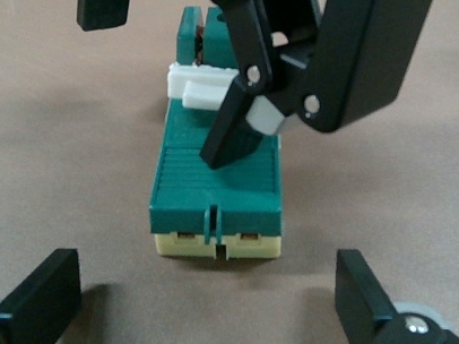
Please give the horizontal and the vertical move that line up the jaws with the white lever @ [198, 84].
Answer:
Jog 0.2 cm left and 7.1 cm up.
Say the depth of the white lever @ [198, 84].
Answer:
Somewhere near 15.6 cm.
